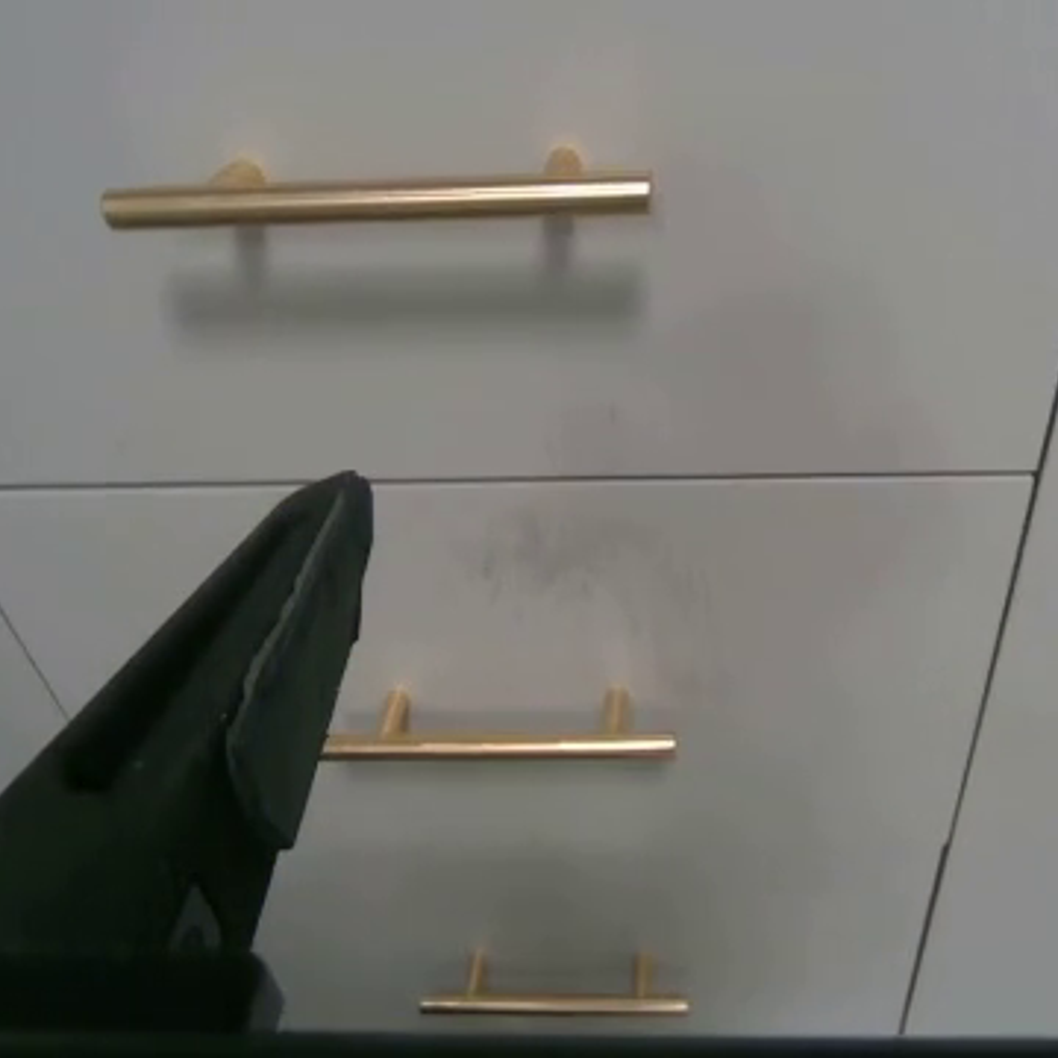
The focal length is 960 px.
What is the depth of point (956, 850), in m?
0.547
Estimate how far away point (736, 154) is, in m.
0.291
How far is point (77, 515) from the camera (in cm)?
36.5
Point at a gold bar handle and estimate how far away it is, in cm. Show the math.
Position in the image: (568, 192)
Edges: (104, 195), (650, 180)
Apparent size = √((650 − 104)² + (195 − 180)²) = 546 px
Actual size ≈ 15.3 cm
Distance = focal length × actual size / apparent size = 960 × 15.3 / 546 = 26.9 cm
